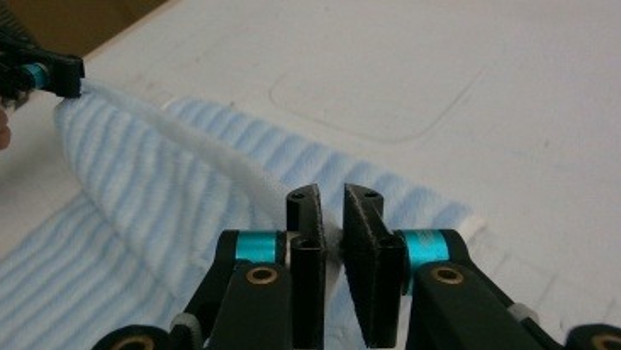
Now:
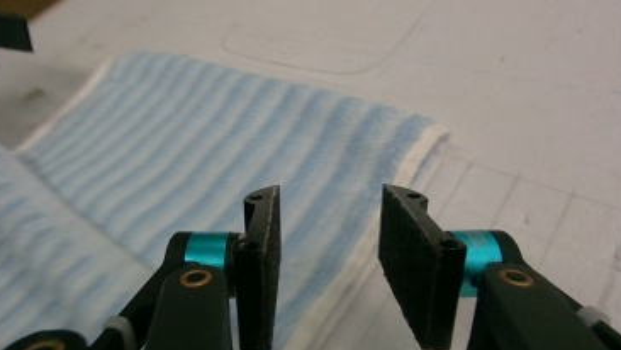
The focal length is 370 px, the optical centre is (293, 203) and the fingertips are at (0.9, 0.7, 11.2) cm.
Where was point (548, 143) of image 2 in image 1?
[590, 243]
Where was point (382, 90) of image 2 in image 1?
[422, 163]
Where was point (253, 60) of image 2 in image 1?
[298, 116]
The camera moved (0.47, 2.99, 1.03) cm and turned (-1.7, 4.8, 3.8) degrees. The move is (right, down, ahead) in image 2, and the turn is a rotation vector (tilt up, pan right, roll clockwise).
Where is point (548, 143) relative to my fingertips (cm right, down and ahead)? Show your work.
Match in image 1: (590, 243)
Lens distortion: small
Corrected for the turn = (590, 243) rotated by (1.7, -4.8, -3.8) degrees = (543, 212)
Disparity in y = 212 - 143 = 69 px
Pixels from centre = 212 - 203 = 9 px
Depth = (focal length * move down - pixels from centre * move ahead) / disparity = (370 * 2.99 - 9 * 1.03) / 69 = (1106.3 - 9.27) / 69 = 1097.03 / 69 = 15.9 cm
Right of the camera = (x - centre x) * depth / focal length = (548 - 293) * 15.9 / 370 = 11.0 cm
Down from the camera = (y - centre y) * depth / focal length = (143 - 203) * 15.9 / 370 = -2.6 cm
Offset = (right, down, depth) - fingertips = (11.0, -2.6, 15.9) - (0.9, 0.7, 11.2) = (10.1, -3.3, 4.7) cm
Would closing now pinch that exact spot? no
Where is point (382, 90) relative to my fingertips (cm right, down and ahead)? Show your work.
Match in image 1: (422, 163)
Lens distortion: small
Corrected for the turn = (422, 163) rotated by (1.7, -4.8, -3.8) degrees = (385, 146)
Disparity in y = 146 - 90 = 56 px
Pixels from centre = 146 - 203 = -57 px
Depth = (focal length * move down - pixels from centre * move ahead) / disparity = (370 * 2.99 - (-57) * 1.03) / 56 = (1106.3 - (-58.71)) / 56 = 1165.01 / 56 = 20.8 cm
Right of the camera = (x - centre x) * depth / focal length = (382 - 293) * 20.8 / 370 = 5.0 cm
Down from the camera = (y - centre y) * depth / focal length = (90 - 203) * 20.8 / 370 = -6.4 cm
Offset = (right, down, depth) - fingertips = (5.0, -6.4, 20.8) - (0.9, 0.7, 11.2) = (4.1, -7.1, 9.6) cm
Would closing now pinch that exact spot? no
